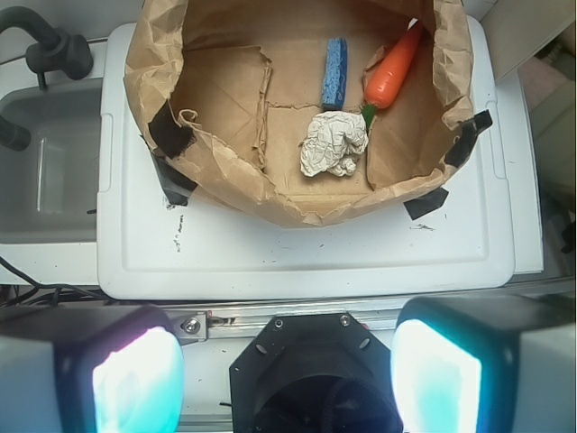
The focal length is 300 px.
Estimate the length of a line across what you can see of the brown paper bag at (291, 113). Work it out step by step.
Actual size ≈ 21.7 cm
Endpoints: (133, 113), (471, 113)
Size in pixels = 471 − 133 = 338 px
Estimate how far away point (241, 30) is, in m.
0.297
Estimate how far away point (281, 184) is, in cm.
29.1
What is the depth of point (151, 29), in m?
0.192
